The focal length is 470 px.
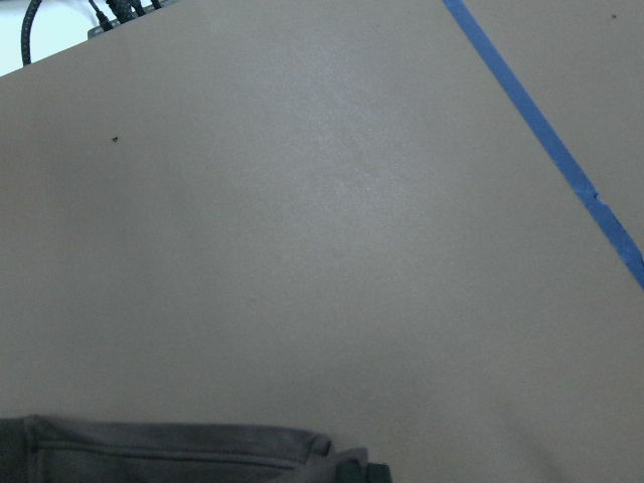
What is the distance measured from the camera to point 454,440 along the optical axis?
0.204 meters

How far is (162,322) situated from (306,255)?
79 millimetres

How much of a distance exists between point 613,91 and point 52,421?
334 mm

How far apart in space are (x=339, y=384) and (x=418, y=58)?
18.8cm

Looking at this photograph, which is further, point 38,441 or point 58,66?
point 58,66

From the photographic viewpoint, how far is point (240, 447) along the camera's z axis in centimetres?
20.9

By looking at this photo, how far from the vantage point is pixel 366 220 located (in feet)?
0.792

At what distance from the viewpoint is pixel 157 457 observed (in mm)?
210

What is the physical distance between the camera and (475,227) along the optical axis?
0.773 ft

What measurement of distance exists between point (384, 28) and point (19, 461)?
29.9cm

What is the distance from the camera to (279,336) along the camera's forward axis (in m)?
0.225

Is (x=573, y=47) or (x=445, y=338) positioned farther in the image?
(x=573, y=47)

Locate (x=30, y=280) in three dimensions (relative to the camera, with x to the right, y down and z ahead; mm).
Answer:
(-154, 21, 244)

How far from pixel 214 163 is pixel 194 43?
3.39 inches

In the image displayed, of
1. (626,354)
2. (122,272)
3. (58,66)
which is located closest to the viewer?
(626,354)

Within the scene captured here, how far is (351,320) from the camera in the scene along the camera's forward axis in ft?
0.738

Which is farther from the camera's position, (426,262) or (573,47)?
(573,47)

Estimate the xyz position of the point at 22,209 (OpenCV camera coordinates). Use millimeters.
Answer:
(-167, -17, 258)

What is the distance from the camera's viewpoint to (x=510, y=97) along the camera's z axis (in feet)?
0.850

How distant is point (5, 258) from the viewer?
0.249 meters

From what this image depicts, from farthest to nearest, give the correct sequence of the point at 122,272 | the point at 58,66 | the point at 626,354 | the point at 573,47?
the point at 58,66 → the point at 573,47 → the point at 122,272 → the point at 626,354

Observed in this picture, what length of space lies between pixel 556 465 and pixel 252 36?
0.278m

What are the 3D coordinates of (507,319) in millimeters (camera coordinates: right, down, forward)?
(87, 38, 220)
